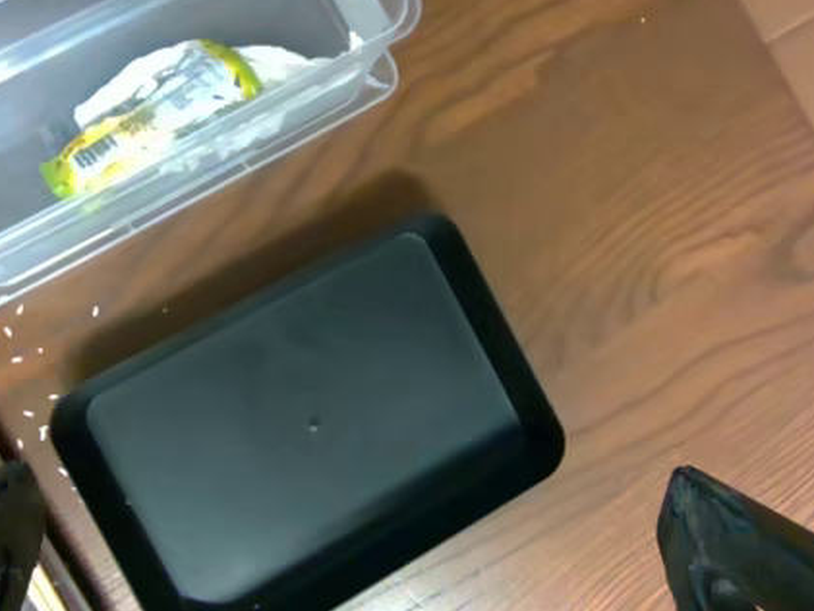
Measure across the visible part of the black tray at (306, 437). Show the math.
Real size: about 27.9 cm
Edge pixels: (113, 547), (514, 336)
Apparent size = sqrt((514 - 113)^2 + (547 - 336)^2) = 453 px
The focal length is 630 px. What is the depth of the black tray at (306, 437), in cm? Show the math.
Depth = focal length * real size / apparent size = 630 * 27.9 / 453 = 38.8 cm
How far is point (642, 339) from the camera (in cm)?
44.6
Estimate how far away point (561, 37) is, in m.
0.451
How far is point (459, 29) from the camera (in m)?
0.441
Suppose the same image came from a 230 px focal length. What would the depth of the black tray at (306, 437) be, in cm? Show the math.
Depth = focal length * real size / apparent size = 230 * 27.9 / 453 = 14.2 cm
